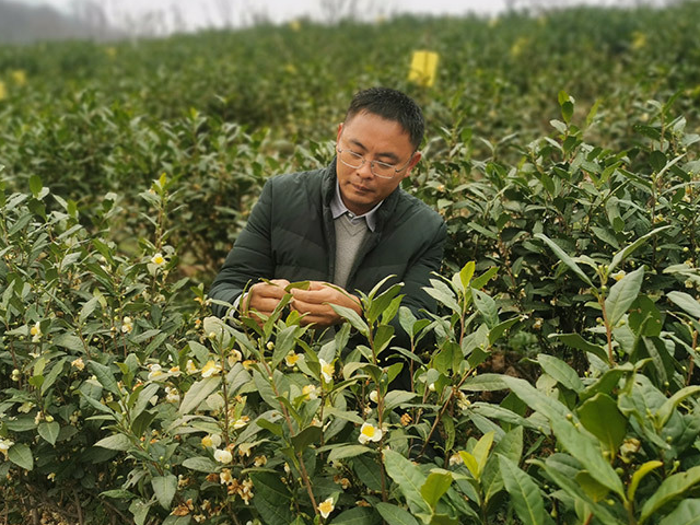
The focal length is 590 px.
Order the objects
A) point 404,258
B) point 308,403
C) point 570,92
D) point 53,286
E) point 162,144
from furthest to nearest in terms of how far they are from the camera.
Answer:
point 570,92, point 162,144, point 404,258, point 53,286, point 308,403

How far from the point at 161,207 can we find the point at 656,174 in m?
1.70

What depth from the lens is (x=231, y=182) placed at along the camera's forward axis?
10.3ft

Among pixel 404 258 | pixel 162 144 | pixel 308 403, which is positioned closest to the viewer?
pixel 308 403

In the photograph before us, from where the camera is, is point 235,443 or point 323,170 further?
point 323,170

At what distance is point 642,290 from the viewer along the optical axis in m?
1.87

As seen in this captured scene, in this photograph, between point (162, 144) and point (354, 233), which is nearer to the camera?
point (354, 233)

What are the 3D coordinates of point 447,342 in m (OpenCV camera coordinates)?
(0.19, 0.15, 1.13)

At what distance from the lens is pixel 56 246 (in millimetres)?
1788

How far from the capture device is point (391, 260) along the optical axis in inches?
80.3

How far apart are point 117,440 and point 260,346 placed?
42cm

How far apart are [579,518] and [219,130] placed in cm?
284

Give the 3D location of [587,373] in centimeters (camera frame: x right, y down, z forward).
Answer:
(54, 25, 136)

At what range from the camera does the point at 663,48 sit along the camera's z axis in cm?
854

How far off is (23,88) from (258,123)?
3.80 m

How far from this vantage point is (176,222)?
125 inches

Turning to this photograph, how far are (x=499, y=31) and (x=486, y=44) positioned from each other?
279cm

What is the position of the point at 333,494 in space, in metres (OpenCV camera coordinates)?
(-0.03, 0.46, 1.16)

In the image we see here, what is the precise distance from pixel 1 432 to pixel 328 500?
0.87 m

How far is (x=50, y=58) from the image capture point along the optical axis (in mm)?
14829

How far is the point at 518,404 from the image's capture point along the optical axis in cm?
115

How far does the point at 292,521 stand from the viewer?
1.20 metres

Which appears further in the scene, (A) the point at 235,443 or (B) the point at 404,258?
(B) the point at 404,258
